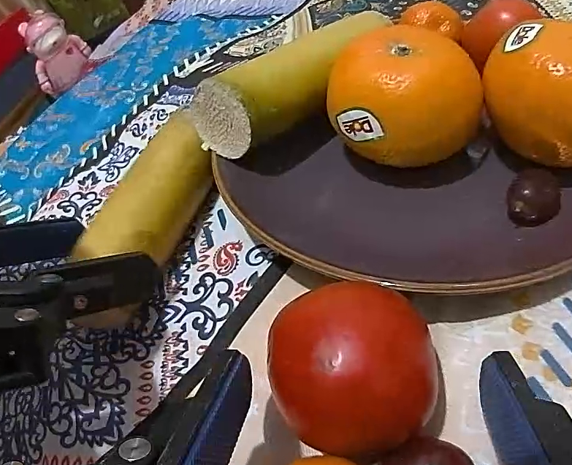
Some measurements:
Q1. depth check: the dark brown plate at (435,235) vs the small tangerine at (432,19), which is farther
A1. The small tangerine

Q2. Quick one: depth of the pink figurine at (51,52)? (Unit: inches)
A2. Around 32.6 inches

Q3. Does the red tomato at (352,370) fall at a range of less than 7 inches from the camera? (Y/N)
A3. Y

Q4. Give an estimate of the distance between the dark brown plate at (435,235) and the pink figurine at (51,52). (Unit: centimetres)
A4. Around 96.2 centimetres

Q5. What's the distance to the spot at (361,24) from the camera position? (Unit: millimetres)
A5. Around 207 millimetres

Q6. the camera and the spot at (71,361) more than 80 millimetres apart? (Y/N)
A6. Y

